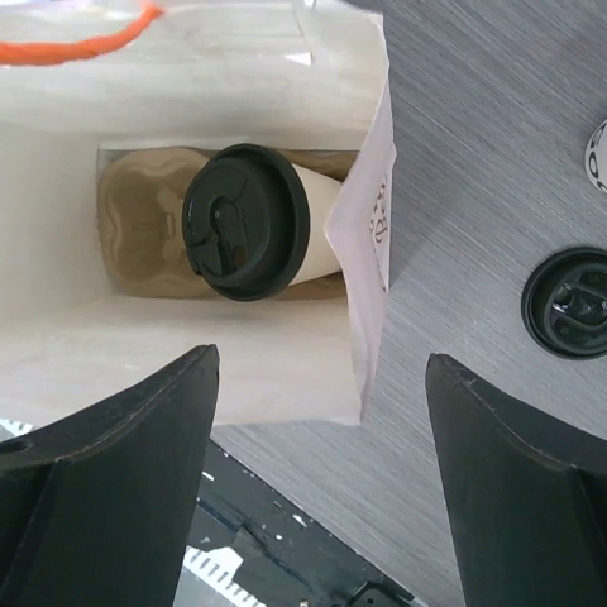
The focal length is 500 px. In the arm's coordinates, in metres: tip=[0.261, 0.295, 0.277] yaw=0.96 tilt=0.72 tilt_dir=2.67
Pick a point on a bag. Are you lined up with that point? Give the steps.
Bag: at (30, 331)
Where the gripper would land if lowered straight down: (365, 274)
Gap right in the picture ≈ -0.176 m
Gap up in the picture ≈ -0.019 m
Picture right, in the arm's axes = (cos(yaw), sin(yaw)) = (cos(0.96), sin(0.96)) = (0.574, 0.819)
Picture up, in the arm's axes = (-sin(yaw), cos(yaw)) = (-0.819, 0.574)
Move = gap right × picture right + gap up × picture up = -0.176 × (0.574, 0.819) + (-0.019) × (-0.819, 0.574) = (-0.085, -0.155) m
Target = tip + move = (0.261, 0.295) + (-0.085, -0.155) = (0.176, 0.140) m
Distance to move = √((-0.085)² + (-0.155)²) = 0.177 m
Lined up (within 0.02 m)? 0.177 ≥ 0.02, so no
